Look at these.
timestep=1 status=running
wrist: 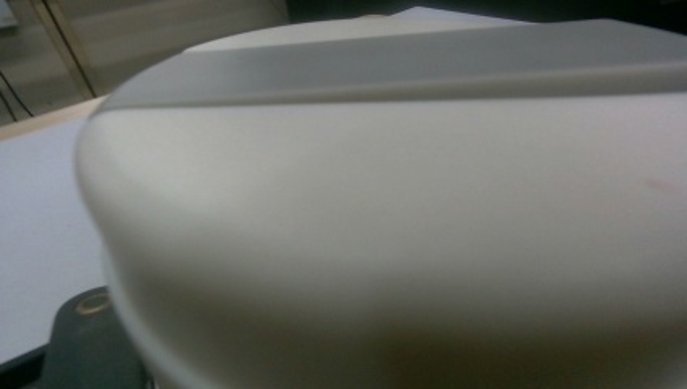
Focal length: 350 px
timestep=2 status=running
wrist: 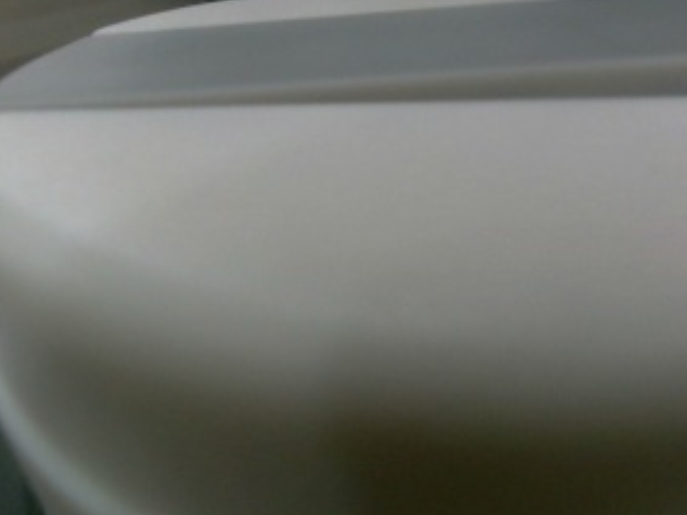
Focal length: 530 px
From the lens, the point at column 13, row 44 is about 1.189 m away.
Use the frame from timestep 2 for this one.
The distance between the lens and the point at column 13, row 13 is 1.165 m.
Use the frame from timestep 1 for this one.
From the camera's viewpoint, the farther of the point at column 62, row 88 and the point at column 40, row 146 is the point at column 62, row 88.
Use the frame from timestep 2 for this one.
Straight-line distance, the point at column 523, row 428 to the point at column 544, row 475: 0.005 m.
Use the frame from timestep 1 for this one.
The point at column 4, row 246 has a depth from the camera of 0.197 m.
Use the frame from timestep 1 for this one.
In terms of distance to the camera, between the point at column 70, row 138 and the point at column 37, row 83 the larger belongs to the point at column 37, row 83.
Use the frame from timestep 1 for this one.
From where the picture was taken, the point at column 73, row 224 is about 0.208 m away.
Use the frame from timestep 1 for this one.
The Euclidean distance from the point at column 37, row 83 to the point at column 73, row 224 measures 1.302 m.
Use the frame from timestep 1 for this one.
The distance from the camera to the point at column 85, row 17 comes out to 1.160 m.
